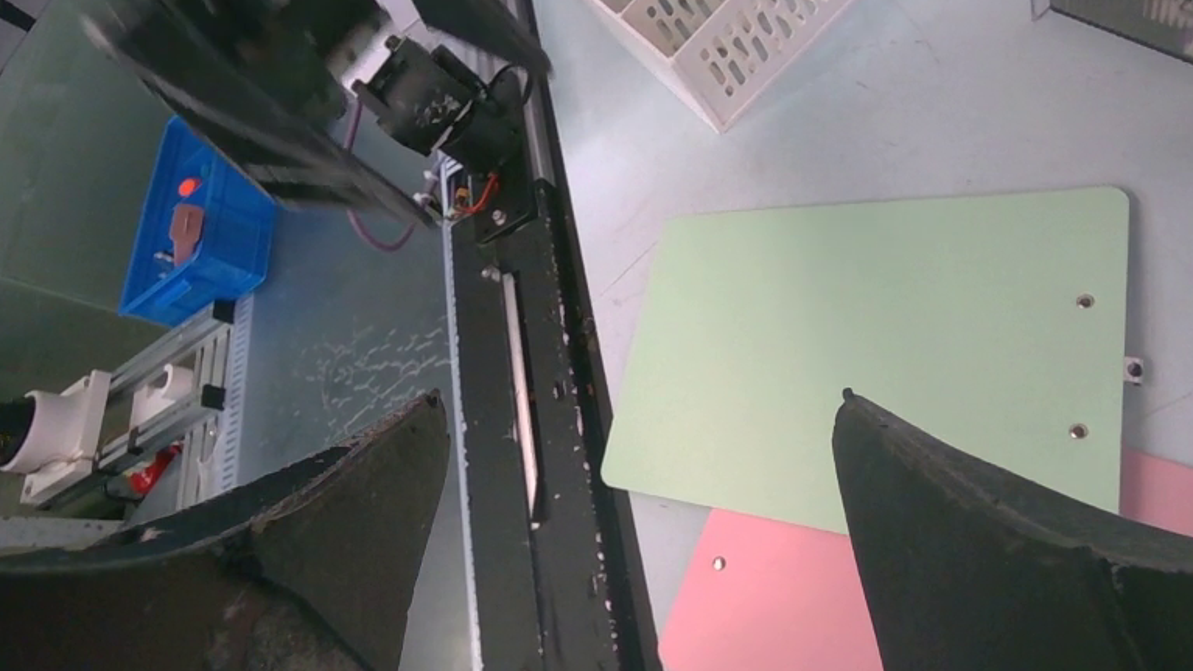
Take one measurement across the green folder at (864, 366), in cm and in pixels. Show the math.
Physical size ≈ 31.1 cm
Endpoints: (624, 382), (1124, 349)
Apparent size = √((1124 - 624)² + (382 - 349)²) = 501 px
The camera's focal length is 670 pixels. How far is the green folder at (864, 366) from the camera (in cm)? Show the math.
Depth = focal length × physical size / apparent size = 670 × 31.1 / 501 = 41.6 cm
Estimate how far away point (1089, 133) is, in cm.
39.6
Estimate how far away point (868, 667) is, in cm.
36.1
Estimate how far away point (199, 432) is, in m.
0.82
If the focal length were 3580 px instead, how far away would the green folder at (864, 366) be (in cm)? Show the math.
Depth = focal length × physical size / apparent size = 3580 × 31.1 / 501 = 222.2 cm
